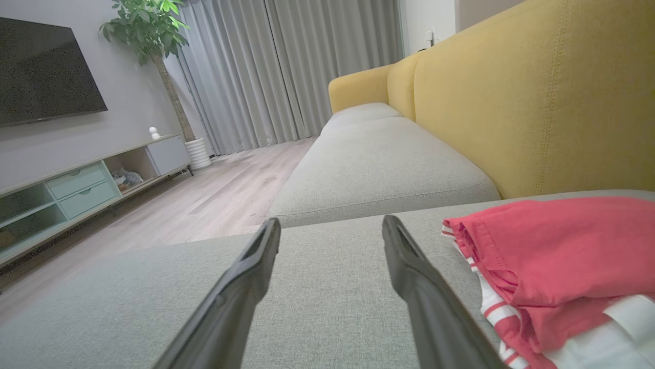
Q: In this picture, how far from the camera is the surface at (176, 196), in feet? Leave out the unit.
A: 7.5
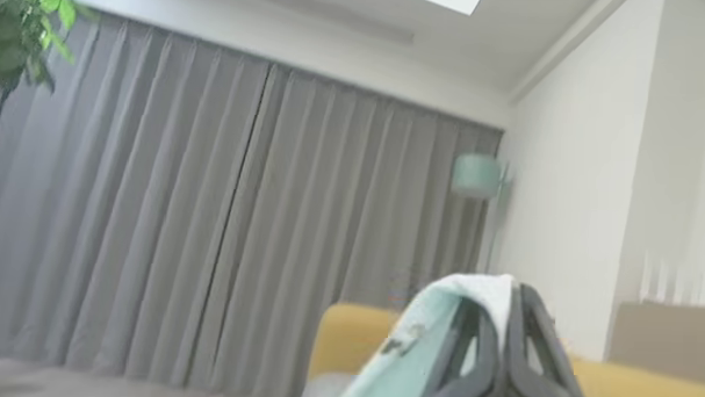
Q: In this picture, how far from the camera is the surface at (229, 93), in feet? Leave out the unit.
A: 12.5
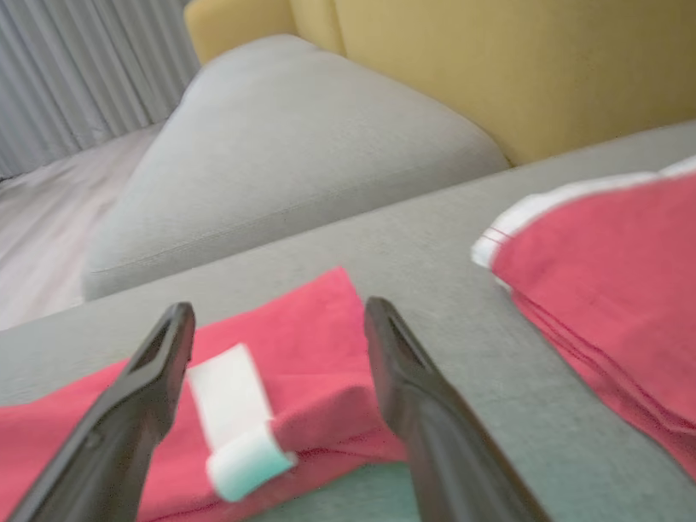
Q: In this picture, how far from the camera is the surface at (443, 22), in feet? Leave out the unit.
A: 2.1
